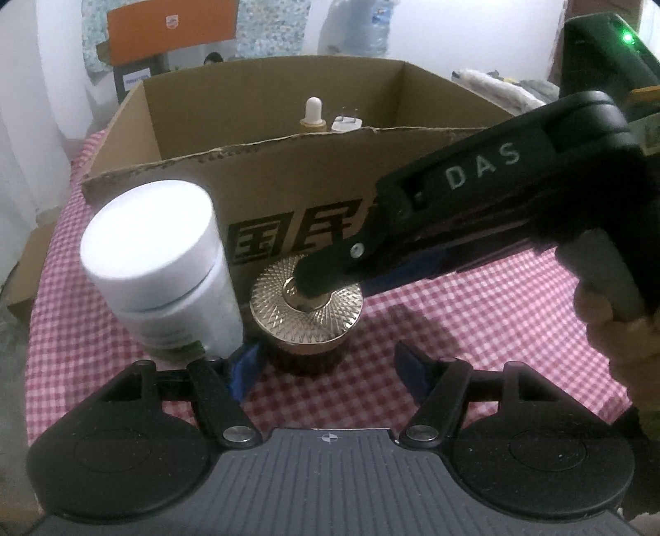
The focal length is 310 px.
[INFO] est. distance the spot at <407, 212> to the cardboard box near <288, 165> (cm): 7
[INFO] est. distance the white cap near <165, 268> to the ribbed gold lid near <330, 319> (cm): 8
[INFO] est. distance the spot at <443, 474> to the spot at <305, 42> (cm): 192
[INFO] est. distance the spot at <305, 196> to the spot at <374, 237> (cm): 6
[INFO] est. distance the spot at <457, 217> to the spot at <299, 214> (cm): 9
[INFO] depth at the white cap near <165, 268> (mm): 78
